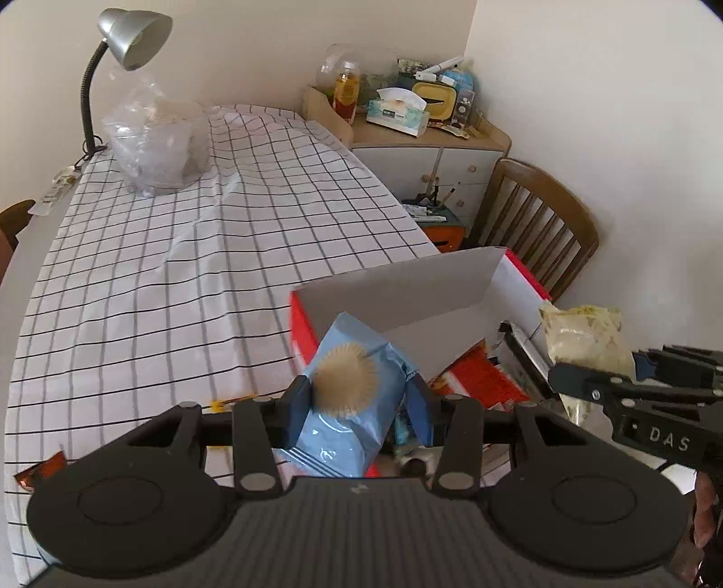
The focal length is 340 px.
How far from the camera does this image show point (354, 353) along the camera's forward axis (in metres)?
0.156

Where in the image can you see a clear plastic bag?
[154, 145]

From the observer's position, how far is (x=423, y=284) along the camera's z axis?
0.388 m

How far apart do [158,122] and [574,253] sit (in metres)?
1.061

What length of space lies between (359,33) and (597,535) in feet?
3.885

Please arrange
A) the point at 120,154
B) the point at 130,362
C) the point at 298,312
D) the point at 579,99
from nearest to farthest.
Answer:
the point at 298,312 → the point at 130,362 → the point at 120,154 → the point at 579,99

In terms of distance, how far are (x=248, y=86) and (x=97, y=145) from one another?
47.3 centimetres

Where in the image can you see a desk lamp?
[122, 50]

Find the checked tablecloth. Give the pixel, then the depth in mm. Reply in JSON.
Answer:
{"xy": [181, 272], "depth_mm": 436}

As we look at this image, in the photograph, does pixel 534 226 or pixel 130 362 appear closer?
pixel 130 362

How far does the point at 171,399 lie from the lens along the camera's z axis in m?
0.318

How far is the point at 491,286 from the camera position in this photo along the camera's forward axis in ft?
1.470

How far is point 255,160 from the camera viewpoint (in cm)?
69.1

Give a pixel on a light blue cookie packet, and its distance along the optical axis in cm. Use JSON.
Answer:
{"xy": [350, 398], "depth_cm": 14.2}

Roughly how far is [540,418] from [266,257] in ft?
1.508

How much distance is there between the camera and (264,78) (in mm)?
822

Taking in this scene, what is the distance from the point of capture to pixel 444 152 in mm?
904

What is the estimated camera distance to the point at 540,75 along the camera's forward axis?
784 millimetres

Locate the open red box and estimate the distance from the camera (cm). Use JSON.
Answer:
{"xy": [520, 281], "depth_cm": 39.3}

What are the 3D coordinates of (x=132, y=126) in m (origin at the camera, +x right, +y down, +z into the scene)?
(-0.406, -0.317, 0.448)

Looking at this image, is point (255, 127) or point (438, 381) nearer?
point (438, 381)

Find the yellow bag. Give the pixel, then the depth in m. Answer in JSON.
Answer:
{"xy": [583, 337], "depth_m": 0.171}

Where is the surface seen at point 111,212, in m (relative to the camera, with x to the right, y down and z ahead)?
(-0.479, -0.174, 0.514)
